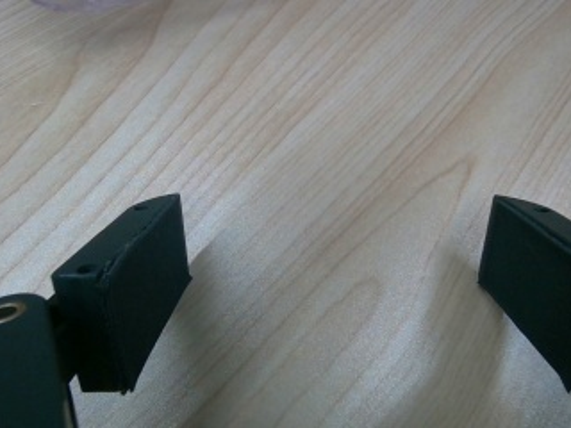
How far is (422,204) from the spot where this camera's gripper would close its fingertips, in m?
0.025

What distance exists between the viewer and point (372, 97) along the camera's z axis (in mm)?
129

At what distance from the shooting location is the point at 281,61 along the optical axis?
137mm

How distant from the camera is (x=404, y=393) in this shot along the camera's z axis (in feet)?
0.295

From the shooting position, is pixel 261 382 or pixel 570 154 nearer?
pixel 261 382

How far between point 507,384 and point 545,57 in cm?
11.5

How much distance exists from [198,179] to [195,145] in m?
0.013

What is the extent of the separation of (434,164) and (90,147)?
0.107 m

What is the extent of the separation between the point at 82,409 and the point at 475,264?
10.4 cm

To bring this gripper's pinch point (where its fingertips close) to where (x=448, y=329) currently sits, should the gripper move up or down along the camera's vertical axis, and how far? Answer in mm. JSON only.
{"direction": "down", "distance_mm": 27}

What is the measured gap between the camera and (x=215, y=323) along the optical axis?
9.9 centimetres

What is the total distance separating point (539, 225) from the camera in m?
0.070

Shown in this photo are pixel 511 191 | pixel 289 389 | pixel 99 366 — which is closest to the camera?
pixel 99 366

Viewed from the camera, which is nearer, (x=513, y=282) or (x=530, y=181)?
(x=513, y=282)

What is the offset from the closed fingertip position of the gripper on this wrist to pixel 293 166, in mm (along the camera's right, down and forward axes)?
(-13, -16, 7)

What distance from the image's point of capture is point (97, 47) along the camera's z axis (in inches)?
5.65

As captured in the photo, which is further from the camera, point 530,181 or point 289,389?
point 530,181

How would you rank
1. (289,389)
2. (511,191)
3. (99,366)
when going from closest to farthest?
(99,366)
(289,389)
(511,191)

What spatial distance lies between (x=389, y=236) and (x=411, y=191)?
16mm

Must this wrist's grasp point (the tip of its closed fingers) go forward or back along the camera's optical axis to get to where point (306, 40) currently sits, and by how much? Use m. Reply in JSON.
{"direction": "forward", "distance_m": 0.031}

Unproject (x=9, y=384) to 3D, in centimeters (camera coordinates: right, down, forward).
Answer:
(-3.2, 2.0, 4.6)

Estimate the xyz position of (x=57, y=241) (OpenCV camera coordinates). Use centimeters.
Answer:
(-6.3, 0.8, 11.1)

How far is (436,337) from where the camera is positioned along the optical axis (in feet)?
0.311

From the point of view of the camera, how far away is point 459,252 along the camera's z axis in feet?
0.342

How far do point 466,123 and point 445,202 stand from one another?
3.1cm

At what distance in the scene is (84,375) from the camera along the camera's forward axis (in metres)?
0.065

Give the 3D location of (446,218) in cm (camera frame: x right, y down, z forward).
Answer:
(4.6, 0.1, 10.9)
